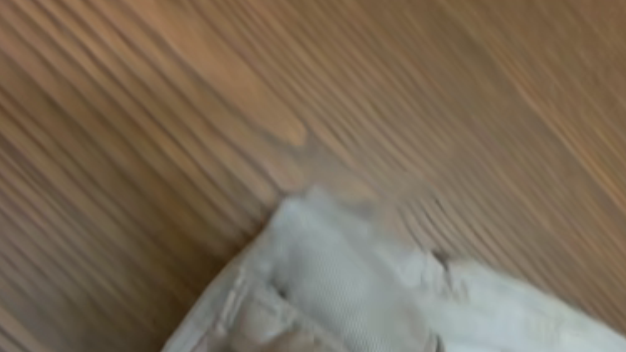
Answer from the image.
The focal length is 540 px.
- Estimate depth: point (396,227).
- 22.9 centimeters
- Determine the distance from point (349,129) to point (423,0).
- 7.1 centimeters
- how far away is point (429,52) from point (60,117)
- 15.2 centimeters
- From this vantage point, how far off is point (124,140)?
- 21.0 centimeters
